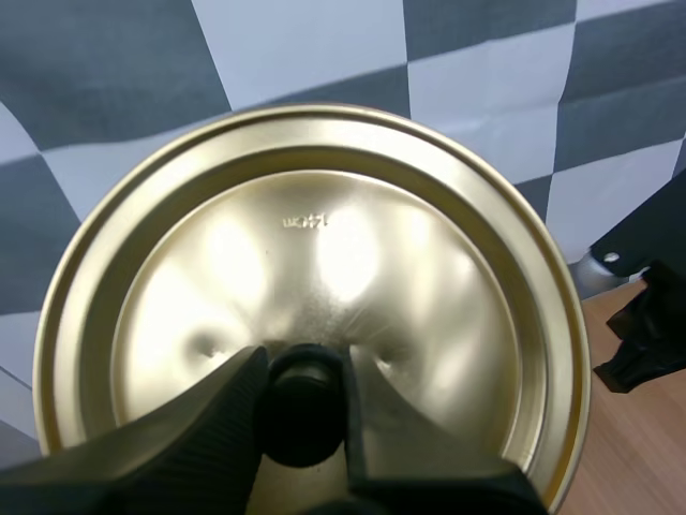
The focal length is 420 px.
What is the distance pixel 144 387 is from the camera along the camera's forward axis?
0.149m

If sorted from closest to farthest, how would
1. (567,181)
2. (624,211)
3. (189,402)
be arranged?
1. (189,402)
2. (567,181)
3. (624,211)

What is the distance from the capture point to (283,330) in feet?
0.485

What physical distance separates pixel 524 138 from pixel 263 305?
1.153 feet

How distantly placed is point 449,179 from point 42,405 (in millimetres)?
161

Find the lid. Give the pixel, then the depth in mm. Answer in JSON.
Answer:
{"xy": [323, 247], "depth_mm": 152}

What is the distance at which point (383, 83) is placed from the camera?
32.9 centimetres

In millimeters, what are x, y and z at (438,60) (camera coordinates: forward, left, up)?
(329, -70, 155)

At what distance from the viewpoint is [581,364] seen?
0.475 feet

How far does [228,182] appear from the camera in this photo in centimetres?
15.4

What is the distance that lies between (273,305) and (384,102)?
24.4 cm

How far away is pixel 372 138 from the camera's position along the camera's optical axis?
0.150 m

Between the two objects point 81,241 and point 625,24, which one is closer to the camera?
point 81,241

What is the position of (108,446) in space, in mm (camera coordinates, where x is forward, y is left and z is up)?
(65, 38, -30)

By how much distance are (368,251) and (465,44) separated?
25.4 cm

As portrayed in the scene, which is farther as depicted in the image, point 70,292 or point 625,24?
point 625,24

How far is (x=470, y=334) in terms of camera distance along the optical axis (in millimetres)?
152

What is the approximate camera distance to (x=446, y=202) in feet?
0.503
